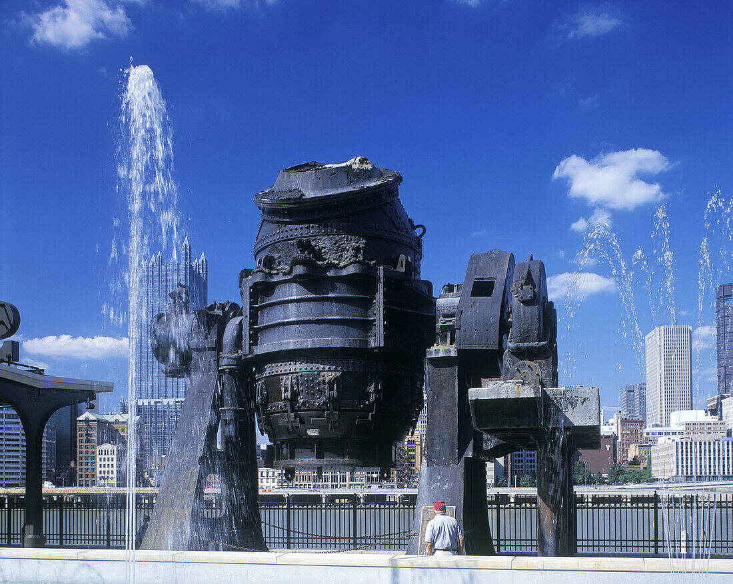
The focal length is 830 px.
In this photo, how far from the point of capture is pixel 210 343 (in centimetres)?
1422

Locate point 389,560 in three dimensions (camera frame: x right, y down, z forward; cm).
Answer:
(23, 271, 842)

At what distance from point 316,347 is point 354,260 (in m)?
1.43

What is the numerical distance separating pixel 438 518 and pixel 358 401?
141 inches

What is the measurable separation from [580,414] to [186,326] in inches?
278

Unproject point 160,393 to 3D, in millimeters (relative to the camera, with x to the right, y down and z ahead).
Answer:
(-13533, 6690, 54750)

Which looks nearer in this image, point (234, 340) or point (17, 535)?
point (234, 340)

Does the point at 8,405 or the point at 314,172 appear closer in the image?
the point at 314,172

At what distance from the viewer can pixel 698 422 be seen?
76.1 meters

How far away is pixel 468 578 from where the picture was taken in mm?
8117

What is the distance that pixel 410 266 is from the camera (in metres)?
13.0

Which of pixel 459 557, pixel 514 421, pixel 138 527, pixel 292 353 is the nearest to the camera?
pixel 459 557

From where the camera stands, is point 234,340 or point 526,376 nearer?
point 526,376

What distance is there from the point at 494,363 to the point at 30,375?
902 cm

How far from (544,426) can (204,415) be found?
19.3 feet

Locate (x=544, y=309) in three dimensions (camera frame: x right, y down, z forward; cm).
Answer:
(256, 25, 1197)

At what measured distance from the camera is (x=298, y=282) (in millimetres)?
12836

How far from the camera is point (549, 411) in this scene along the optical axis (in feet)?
35.0

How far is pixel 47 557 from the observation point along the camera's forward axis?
365 inches

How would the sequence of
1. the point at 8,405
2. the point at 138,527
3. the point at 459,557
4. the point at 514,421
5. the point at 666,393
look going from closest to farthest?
the point at 459,557 → the point at 514,421 → the point at 8,405 → the point at 138,527 → the point at 666,393

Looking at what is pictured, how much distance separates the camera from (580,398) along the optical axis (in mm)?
10656

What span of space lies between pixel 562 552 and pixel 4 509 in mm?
13250

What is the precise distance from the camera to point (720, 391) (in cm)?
2212
